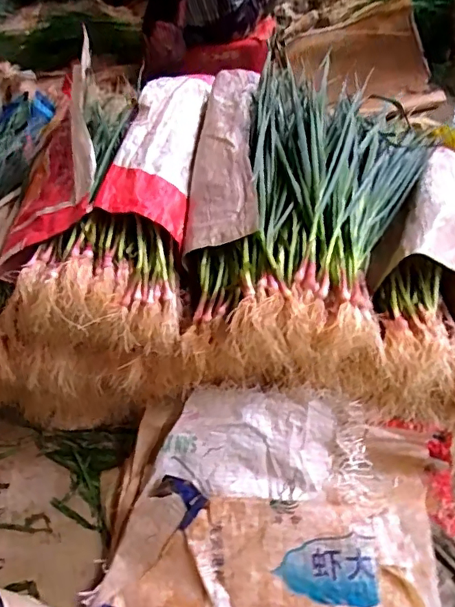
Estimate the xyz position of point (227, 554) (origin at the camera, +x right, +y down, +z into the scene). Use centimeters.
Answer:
(-0.3, 44.8, 87.5)

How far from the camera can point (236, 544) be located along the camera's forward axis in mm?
877

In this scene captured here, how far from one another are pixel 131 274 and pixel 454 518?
2.472 feet

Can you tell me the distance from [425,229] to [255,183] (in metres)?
0.30

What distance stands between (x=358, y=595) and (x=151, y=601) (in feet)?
1.18

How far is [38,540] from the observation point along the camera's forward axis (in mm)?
987

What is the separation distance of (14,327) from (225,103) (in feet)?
2.12

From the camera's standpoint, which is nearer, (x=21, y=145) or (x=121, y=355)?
(x=121, y=355)

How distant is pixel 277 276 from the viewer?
0.80 meters

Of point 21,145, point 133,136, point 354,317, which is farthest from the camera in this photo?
point 21,145

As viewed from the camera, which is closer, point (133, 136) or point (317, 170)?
point (317, 170)

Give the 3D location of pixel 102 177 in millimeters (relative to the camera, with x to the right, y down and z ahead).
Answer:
(-237, -237, 927)

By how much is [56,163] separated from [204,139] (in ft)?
0.99

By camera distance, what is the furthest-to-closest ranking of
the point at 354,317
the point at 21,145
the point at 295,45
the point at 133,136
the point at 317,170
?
the point at 295,45 → the point at 21,145 → the point at 133,136 → the point at 317,170 → the point at 354,317

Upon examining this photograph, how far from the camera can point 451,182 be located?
0.96 m

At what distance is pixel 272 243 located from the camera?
2.740ft

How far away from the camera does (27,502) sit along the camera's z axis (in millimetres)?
1039

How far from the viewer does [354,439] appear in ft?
3.10

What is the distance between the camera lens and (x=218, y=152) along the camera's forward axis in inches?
37.55

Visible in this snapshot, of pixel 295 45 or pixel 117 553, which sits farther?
pixel 295 45

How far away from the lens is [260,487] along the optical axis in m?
0.95

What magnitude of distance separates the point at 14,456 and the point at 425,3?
8.278 ft

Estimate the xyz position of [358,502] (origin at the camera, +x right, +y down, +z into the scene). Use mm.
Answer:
(232, 358, 901)
